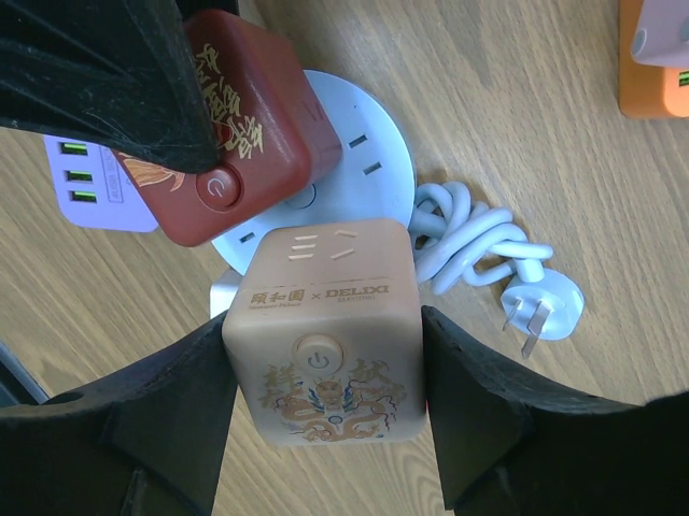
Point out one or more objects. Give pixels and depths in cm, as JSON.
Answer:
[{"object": "loose white plug", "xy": [538, 306], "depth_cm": 20.0}, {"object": "red cube", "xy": [241, 118], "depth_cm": 12.1}, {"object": "beige cube socket", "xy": [323, 323], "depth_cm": 11.2}]

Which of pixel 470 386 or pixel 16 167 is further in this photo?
pixel 16 167

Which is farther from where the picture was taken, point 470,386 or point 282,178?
point 282,178

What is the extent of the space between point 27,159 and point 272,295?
0.188m

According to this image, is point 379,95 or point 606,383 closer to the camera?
point 379,95

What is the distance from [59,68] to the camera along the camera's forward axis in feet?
0.283

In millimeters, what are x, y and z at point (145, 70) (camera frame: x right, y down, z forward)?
(-42, -40, 88)

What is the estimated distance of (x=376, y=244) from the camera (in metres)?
0.137

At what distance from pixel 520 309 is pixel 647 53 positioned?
115mm

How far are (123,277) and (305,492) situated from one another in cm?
18.2

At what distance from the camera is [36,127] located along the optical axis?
0.095 m

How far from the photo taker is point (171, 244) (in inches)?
9.12

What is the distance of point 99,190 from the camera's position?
19.1 centimetres

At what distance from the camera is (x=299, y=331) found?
0.113 metres

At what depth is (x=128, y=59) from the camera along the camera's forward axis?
8.6 cm

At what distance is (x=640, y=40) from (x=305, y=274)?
149 mm

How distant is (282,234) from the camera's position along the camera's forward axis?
0.487 feet

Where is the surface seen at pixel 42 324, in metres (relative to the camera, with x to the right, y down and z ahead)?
(-0.182, 0.038, 0.252)
